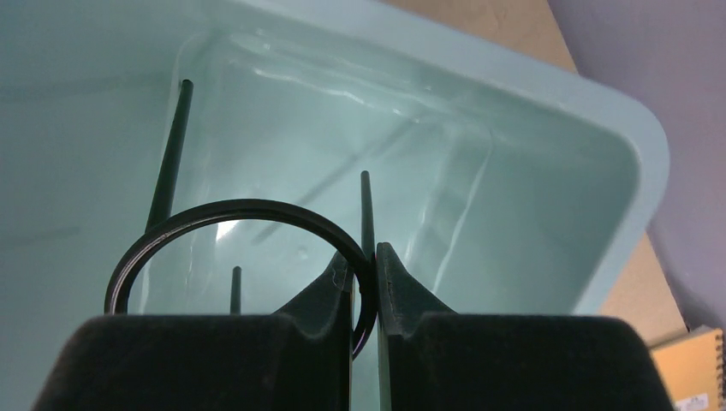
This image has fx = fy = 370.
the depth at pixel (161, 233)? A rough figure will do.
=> 4 inches
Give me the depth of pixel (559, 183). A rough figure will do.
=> 6 inches
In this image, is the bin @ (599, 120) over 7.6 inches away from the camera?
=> no
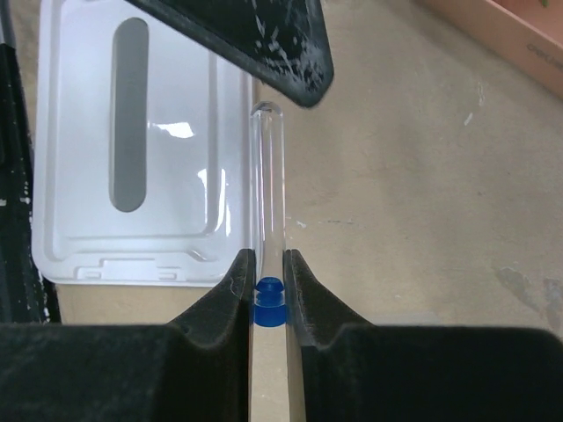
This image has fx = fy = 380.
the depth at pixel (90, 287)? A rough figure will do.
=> 13 inches
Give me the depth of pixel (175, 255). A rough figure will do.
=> 12 inches
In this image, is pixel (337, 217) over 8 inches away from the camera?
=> yes
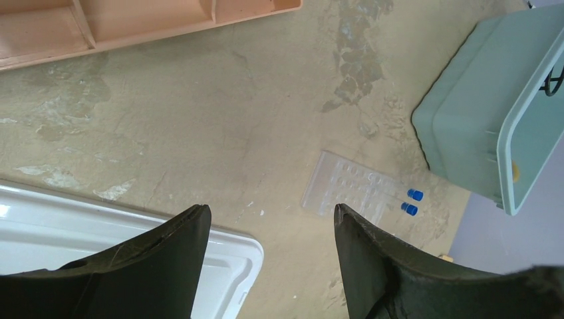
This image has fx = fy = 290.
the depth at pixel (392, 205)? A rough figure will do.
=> 20 inches
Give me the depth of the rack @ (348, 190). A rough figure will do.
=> 16 inches
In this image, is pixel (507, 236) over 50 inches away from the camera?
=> no
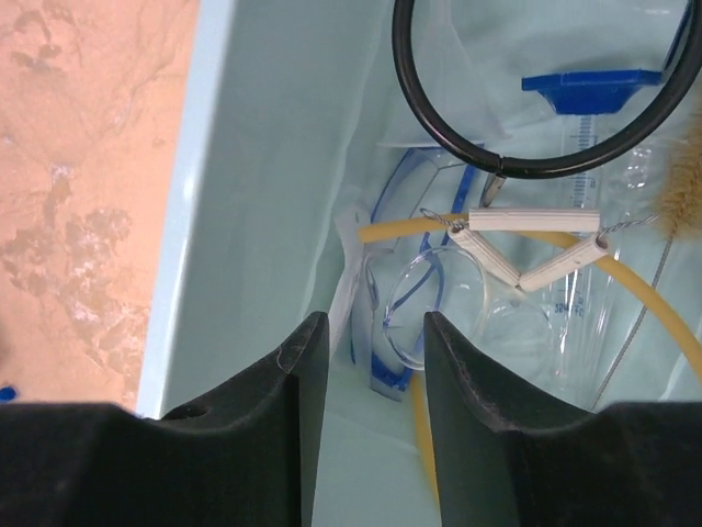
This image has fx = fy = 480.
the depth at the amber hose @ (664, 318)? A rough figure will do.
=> 7 inches
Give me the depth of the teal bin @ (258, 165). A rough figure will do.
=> 7 inches
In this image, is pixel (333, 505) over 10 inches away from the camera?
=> no
